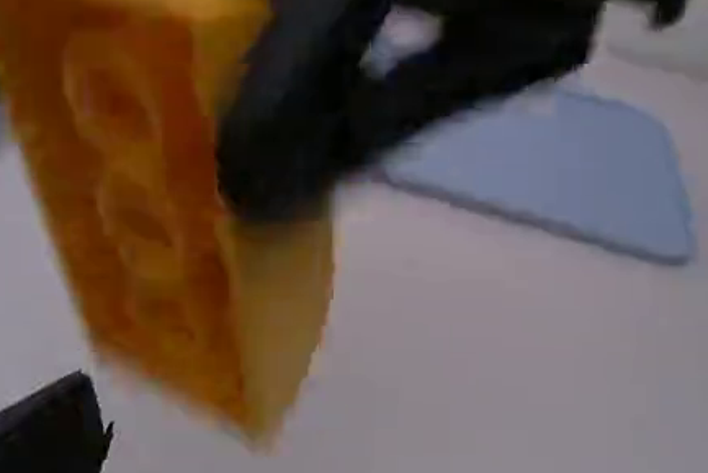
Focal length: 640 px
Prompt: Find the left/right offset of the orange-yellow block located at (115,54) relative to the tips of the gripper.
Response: About 3.1 centimetres left.

